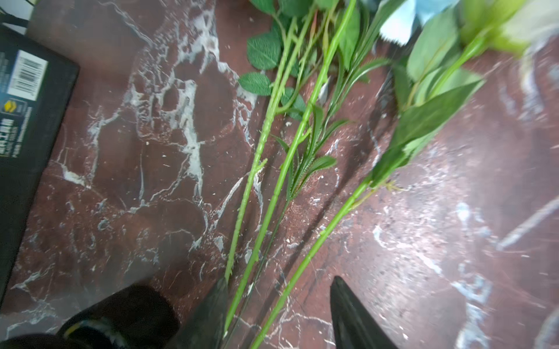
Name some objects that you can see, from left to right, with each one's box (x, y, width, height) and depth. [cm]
1. black cylindrical object: [0, 285, 180, 64]; 17.4 cm
2. light blue artificial flower: [362, 0, 97, 45]; 14.2 cm
3. green artificial flower stem: [429, 32, 59, 67]; 13.1 cm

